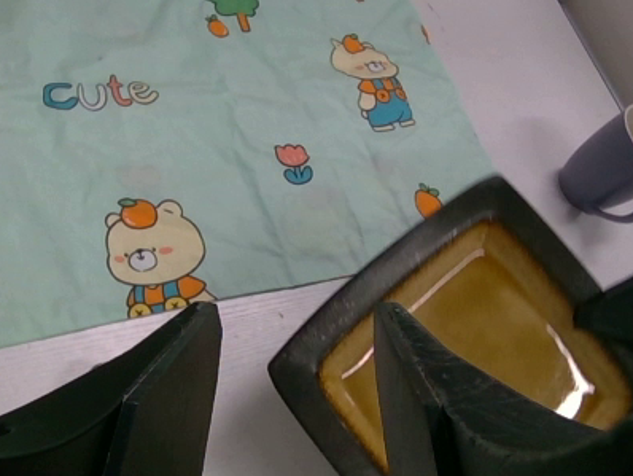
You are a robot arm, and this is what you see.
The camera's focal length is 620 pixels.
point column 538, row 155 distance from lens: 68.2 cm
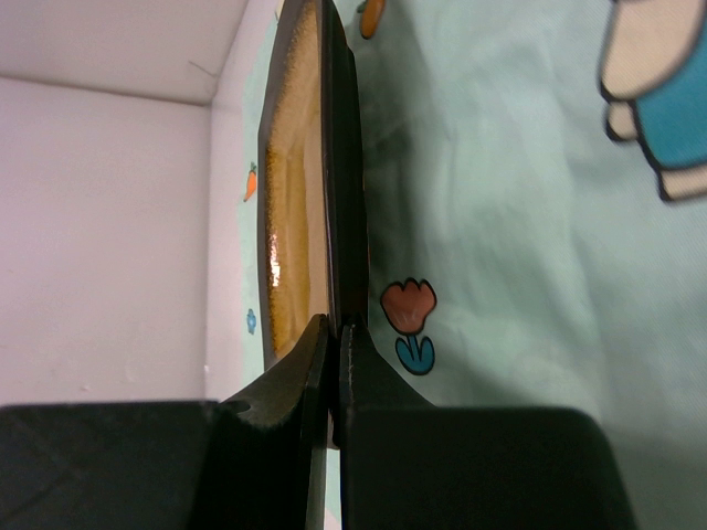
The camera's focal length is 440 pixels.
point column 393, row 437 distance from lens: 3.2 cm
